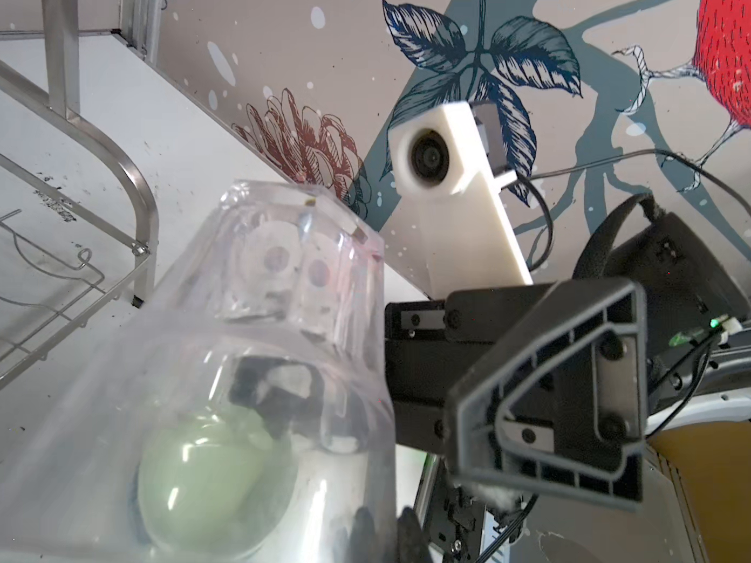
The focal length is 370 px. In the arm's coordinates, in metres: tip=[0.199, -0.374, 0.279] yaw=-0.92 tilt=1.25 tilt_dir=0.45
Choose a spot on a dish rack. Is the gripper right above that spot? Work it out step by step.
Dish rack: pixel (31, 295)
Going straight down, the gripper lands at: (380, 526)
Offset right in the image ≈ -0.200 m
Offset up in the image ≈ 0.205 m
Image right, in the arm's axes = (cos(yaw), sin(yaw)) = (cos(-0.92), sin(-0.92)) = (0.606, -0.796)
Image up, in the arm's axes = (-sin(yaw), cos(yaw)) = (0.796, 0.606)
Move = offset right * image right + offset up * image up = -0.200 * (0.606, -0.796) + 0.205 * (0.796, 0.606) = (0.042, 0.283) m
New position = tip + move = (0.199, -0.374) + (0.042, 0.283) = (0.241, -0.091) m
Length of the move = sqrt(0.042^2 + 0.283^2) = 0.286 m
Lined up (within 0.02 m)? 0.286 >= 0.02, so no
